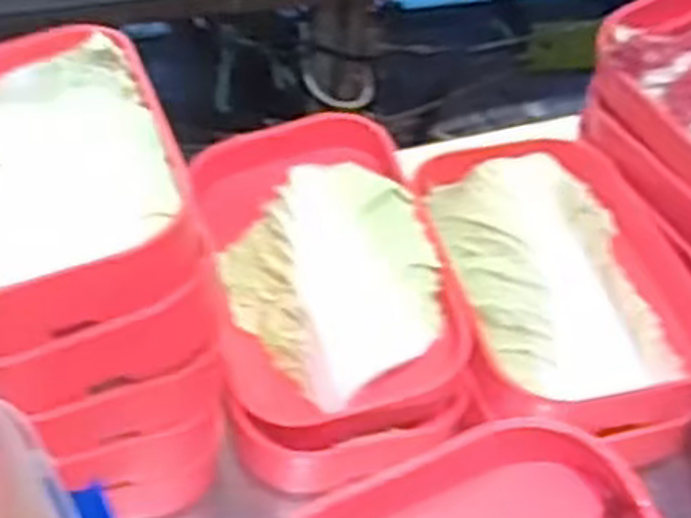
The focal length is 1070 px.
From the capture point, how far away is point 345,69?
1414 millimetres

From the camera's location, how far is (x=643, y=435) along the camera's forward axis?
573 millimetres

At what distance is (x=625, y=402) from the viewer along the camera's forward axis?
56.4 centimetres

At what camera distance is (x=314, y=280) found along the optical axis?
56.7 cm

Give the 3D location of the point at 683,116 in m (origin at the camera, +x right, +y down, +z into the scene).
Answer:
(0.179, -0.076, 0.594)

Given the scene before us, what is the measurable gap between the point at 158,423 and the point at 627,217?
0.998 feet

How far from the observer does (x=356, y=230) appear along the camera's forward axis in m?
0.578

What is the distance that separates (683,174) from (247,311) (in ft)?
0.805

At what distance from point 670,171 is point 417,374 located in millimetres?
186

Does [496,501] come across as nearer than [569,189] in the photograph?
Yes

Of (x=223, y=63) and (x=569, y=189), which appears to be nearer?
(x=569, y=189)

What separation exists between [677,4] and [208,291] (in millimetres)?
360

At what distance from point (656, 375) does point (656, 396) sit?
0.038ft

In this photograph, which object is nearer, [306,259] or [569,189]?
[306,259]

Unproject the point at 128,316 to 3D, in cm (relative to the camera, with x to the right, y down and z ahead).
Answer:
(-8.9, 2.3, 43.2)

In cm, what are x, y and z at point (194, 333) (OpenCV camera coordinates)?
(-6.5, 3.2, 45.7)

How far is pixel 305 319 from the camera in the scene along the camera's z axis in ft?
1.841

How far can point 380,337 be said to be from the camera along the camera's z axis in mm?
546

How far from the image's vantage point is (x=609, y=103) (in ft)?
2.078

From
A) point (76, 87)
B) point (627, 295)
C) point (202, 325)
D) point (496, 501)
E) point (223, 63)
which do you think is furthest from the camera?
point (223, 63)

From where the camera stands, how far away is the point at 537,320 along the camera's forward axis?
56.1cm

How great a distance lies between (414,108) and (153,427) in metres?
1.337

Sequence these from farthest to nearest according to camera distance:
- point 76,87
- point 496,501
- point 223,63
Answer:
point 223,63
point 76,87
point 496,501
